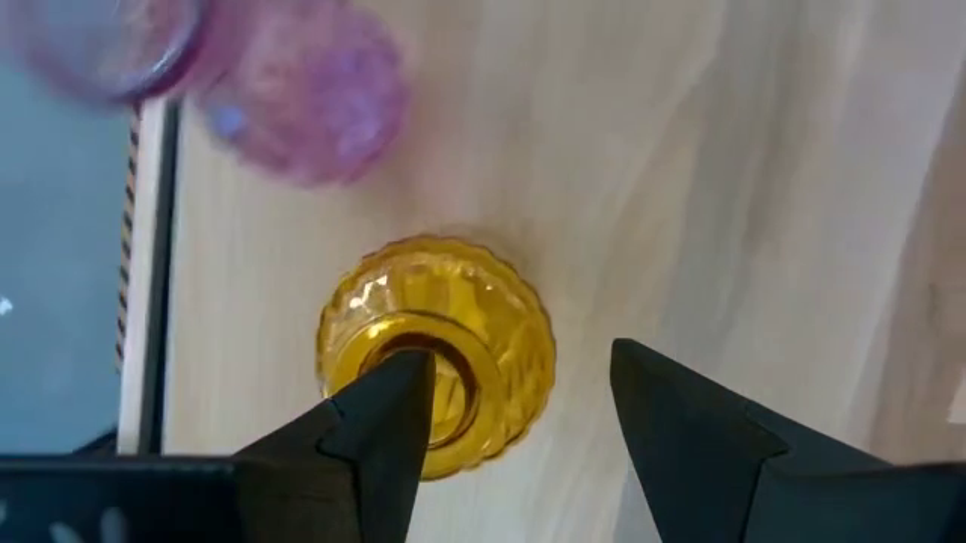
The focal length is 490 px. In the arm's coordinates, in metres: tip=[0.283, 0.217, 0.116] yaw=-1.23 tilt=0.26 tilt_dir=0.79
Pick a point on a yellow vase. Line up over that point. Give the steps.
Yellow vase: at (430, 296)
Going straight down, the gripper lands at: (532, 350)
Error right in the picture ≈ -0.024 m
Error up in the picture ≈ 0.014 m
Picture right, in the arm's axes = (cos(yaw), sin(yaw)) = (cos(-1.23), sin(-1.23)) = (0.334, -0.942)
Picture up, in the arm's axes = (-sin(yaw), cos(yaw)) = (0.942, 0.334)
Move = error right × picture right + error up × picture up = -0.024 × (0.334, -0.942) + 0.014 × (0.942, 0.334) = (0.005, 0.027) m
New position = tip + move = (0.283, 0.217) + (0.005, 0.027) = (0.288, 0.244) m
Length of the move = √(0.005² + 0.027²) = 0.027 m
Lined up before moving (within 0.02 m)? 0.027 ≥ 0.02, so no
